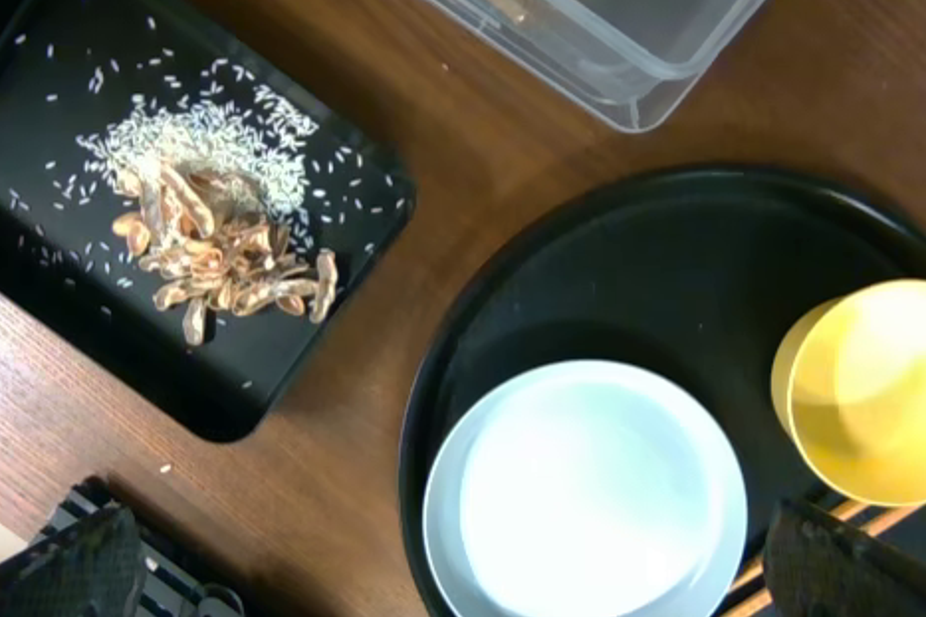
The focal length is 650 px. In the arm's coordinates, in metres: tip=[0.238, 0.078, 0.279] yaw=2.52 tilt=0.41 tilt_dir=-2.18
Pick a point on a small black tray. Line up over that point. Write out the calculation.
Small black tray: pixel (663, 278)
Spot straight below the gripper: (463, 342)
Offset right in the image ~ 0.118 m
Offset up in the image ~ 0.039 m
Image right, in the arm's axes = (cos(yaw), sin(yaw)) = (cos(2.52), sin(2.52)) = (-0.813, 0.582)
Image up, in the arm's axes = (-sin(yaw), cos(yaw)) = (-0.582, -0.813)
Move = offset right * image right + offset up * image up = 0.118 * (-0.813, 0.582) + 0.039 * (-0.582, -0.813) = (-0.119, 0.037) m
Goal = tip + move = (0.238, 0.078) + (-0.119, 0.037) = (0.119, 0.115) m
Distance to move = sqrt((-0.119)**2 + 0.037**2) = 0.125 m
Lined up to begin with (within 0.02 m)? 0.125 >= 0.02, so no
